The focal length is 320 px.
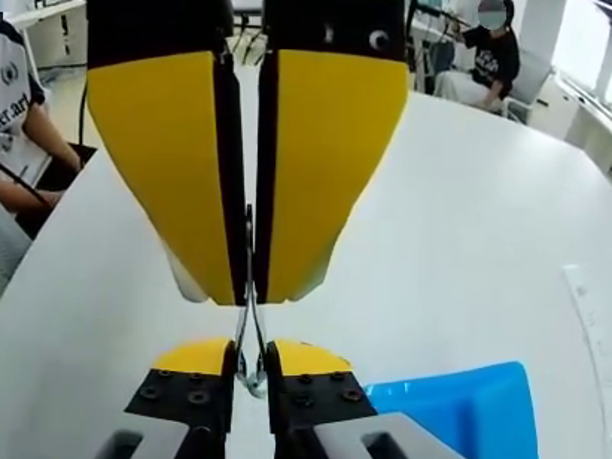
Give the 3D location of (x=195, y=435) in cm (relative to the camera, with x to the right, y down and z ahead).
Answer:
(-2.1, 4.6, 5.5)

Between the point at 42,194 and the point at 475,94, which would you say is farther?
the point at 475,94

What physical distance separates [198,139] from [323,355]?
80mm

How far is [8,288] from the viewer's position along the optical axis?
16.5cm

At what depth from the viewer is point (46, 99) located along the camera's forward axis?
592 millimetres

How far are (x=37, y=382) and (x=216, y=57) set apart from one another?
22.6cm

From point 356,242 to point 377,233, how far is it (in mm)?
26

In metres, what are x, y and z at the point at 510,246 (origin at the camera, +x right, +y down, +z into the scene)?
(0.238, 0.025, 0.310)

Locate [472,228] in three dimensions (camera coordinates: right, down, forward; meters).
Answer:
(0.187, 0.003, 0.318)

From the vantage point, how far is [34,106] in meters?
0.513

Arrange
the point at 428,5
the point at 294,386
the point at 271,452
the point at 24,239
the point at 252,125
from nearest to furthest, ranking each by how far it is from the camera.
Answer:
the point at 294,386 → the point at 271,452 → the point at 24,239 → the point at 252,125 → the point at 428,5

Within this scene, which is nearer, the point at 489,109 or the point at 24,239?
the point at 24,239

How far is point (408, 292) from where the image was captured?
247 mm

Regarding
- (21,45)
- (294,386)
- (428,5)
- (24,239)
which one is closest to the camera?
(294,386)

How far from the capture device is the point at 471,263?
11.13 inches

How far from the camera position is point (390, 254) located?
0.273 meters

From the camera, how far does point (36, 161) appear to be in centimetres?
54.3

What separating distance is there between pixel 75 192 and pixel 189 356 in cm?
26.1

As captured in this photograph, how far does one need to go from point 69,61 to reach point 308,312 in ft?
12.259

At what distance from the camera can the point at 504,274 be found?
0.279 m

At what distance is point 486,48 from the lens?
1.552m

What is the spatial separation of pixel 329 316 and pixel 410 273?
8.6 centimetres

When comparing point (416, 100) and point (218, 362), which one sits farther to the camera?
point (416, 100)
